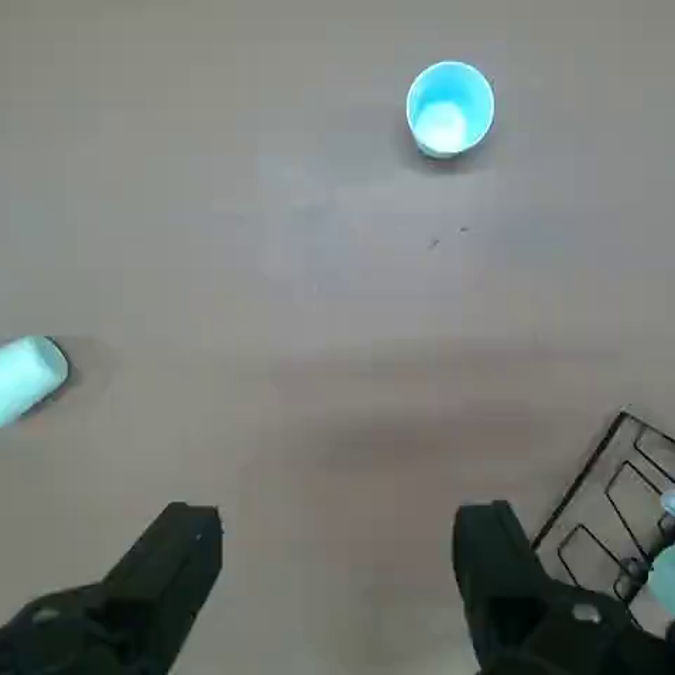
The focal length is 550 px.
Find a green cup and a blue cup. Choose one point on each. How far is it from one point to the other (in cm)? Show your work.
Green cup: pixel (6, 380), depth ≈ 53.4 cm
Blue cup: pixel (448, 108), depth ≈ 53.5 cm
Offset in the image plane ≈ 51.2 cm
Depth offset = 53.5 - 53.4 = 0.1 cm
Distance = √(offset in the image plane² + depth offset²) = √(51.2² + 0.1²) = 51.2 cm
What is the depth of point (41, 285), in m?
0.577
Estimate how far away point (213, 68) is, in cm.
54.6
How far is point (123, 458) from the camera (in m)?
0.602
